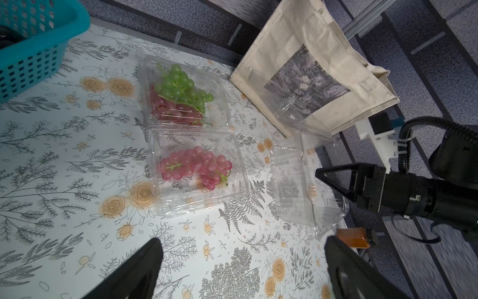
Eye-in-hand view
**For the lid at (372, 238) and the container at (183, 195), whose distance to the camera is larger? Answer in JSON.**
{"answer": "lid"}

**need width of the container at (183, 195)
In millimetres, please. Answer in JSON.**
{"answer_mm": 206}

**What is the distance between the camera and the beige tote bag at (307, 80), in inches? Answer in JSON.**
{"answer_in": 16.7}

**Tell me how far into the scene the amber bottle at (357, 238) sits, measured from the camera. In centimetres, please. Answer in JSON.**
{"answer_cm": 50.8}

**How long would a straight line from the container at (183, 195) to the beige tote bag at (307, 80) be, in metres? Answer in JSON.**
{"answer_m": 0.385}

